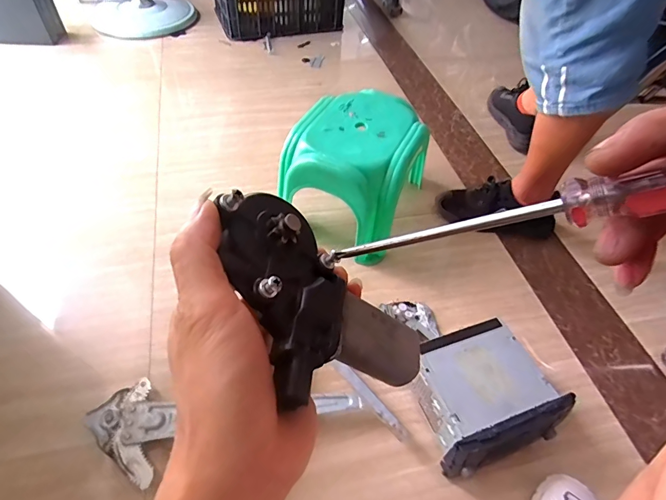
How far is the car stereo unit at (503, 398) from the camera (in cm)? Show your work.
Edges: (441, 446), (575, 395)
Actual size ≈ 24.2 cm
Size in the image = √((575 − 441)² + (446 − 395)²) = 143 px
Focal length ≈ 410 px
Depth = focal length × actual size ÷ size in the image = 410 × 24.2 ÷ 143 = 69.4 cm
